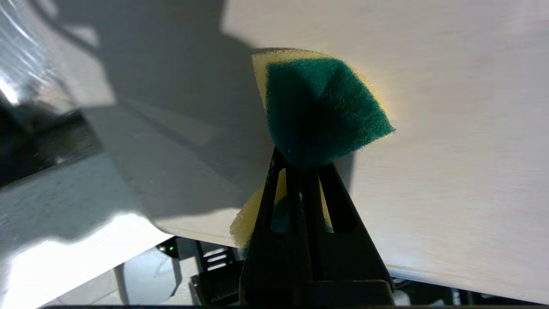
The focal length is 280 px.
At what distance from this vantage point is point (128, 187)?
0.243 metres

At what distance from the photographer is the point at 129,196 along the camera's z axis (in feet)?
0.806

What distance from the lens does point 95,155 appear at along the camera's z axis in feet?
0.740

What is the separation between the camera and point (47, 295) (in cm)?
23.6

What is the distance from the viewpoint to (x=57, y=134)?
1.211ft

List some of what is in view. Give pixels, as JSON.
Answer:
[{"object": "sponge", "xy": [317, 107]}]

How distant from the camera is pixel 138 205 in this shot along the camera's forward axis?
0.824 ft
